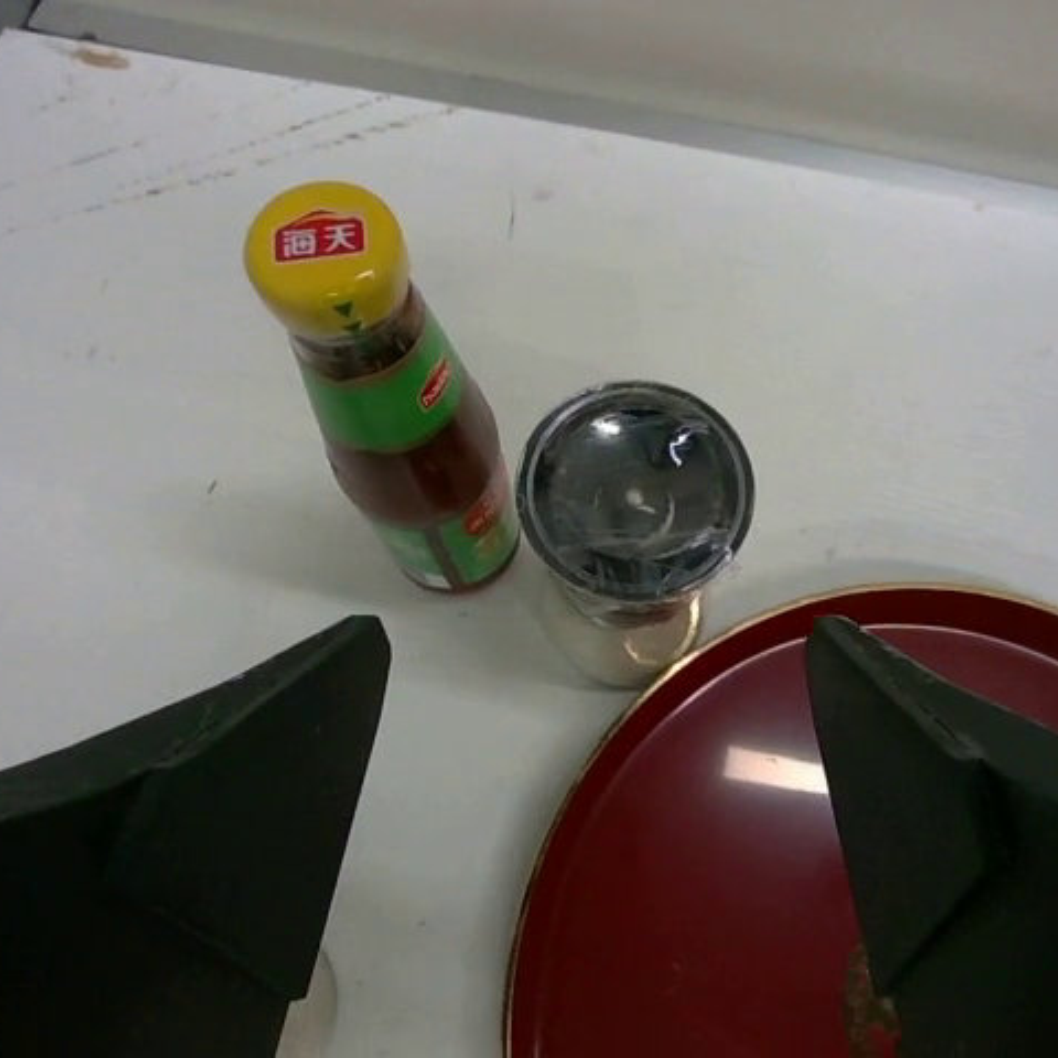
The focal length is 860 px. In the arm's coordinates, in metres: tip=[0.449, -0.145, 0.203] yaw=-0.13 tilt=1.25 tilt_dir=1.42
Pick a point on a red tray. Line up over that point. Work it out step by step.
Red tray: pixel (688, 931)
Going straight down, the gripper lands at: (587, 758)
Offset right in the image: about 0.037 m
Offset up in the image: about -0.058 m
Image right, in the arm's axes = (cos(yaw), sin(yaw)) = (cos(-0.13), sin(-0.13)) = (0.992, -0.130)
Image up, in the arm's axes = (-sin(yaw), cos(yaw)) = (0.130, 0.992)
Move = offset right * image right + offset up * image up = 0.037 * (0.992, -0.130) + (-0.058) * (0.130, 0.992) = (0.029, -0.062) m
New position = tip + move = (0.449, -0.145) + (0.029, -0.062) = (0.478, -0.207) m
Length of the move = sqrt(0.029^2 + (-0.062)^2) = 0.068 m
Lined up to begin with (within 0.02 m)? 0.068 >= 0.02, so no
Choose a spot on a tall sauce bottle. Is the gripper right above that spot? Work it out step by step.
Tall sauce bottle: pixel (404, 417)
Going straight down, the gripper lands at: (587, 758)
Offset right in the image: about -0.049 m
Offset up in the image: about 0.071 m
Image right, in the arm's axes = (cos(yaw), sin(yaw)) = (cos(-0.13), sin(-0.13)) = (0.992, -0.130)
Image up, in the arm's axes = (-sin(yaw), cos(yaw)) = (0.130, 0.992)
Move = offset right * image right + offset up * image up = -0.049 * (0.992, -0.130) + 0.071 * (0.130, 0.992) = (-0.039, 0.077) m
New position = tip + move = (0.449, -0.145) + (-0.039, 0.077) = (0.410, -0.068) m
Length of the move = sqrt((-0.039)^2 + 0.077^2) = 0.086 m
Lined up (within 0.02 m)? 0.086 >= 0.02, so no
